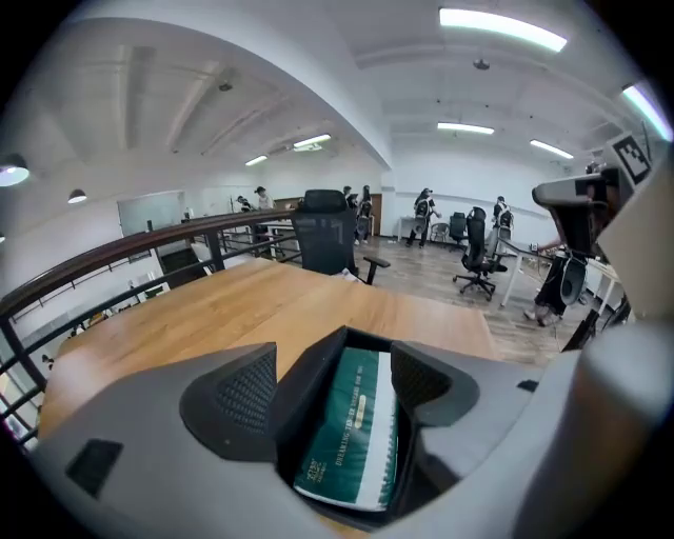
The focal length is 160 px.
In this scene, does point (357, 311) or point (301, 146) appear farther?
point (301, 146)

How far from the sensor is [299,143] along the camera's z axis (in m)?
3.66

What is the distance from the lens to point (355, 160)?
4.49 meters

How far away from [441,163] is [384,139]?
1.80 metres

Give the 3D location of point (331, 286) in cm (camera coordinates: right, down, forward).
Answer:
(-1.7, 7.2, 53.4)

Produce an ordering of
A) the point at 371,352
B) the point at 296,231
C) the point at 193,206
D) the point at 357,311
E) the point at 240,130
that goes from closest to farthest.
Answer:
the point at 371,352, the point at 357,311, the point at 296,231, the point at 240,130, the point at 193,206

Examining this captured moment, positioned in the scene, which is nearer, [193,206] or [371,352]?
[371,352]

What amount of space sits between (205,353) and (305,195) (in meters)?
1.08

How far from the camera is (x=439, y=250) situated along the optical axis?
3.85m

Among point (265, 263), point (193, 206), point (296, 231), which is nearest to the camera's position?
point (265, 263)

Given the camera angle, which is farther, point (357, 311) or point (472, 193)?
point (472, 193)

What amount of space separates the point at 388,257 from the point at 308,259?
2541 millimetres

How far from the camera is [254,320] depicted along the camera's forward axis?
36.3cm

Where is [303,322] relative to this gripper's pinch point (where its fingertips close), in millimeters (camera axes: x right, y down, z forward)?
(-86, 84, 256)

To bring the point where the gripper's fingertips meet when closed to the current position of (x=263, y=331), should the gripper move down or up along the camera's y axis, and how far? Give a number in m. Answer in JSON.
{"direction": "down", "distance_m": 0.097}

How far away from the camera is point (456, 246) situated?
3998mm

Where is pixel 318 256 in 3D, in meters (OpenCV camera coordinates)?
(-0.135, -0.073, 1.210)

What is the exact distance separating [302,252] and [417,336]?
97.8 centimetres

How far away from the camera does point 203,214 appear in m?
4.39

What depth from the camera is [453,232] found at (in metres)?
3.67

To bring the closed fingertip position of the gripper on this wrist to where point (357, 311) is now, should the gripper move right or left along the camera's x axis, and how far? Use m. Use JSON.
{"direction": "right", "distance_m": 0.049}

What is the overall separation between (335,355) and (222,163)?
704.2cm

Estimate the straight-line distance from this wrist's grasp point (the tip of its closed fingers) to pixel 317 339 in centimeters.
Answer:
23.6

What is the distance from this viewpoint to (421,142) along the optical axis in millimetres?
3447

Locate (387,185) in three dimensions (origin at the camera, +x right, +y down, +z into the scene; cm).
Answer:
(151.5, -239.0, 432.0)

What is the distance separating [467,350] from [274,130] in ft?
18.71

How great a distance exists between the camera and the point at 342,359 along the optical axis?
0.582 ft
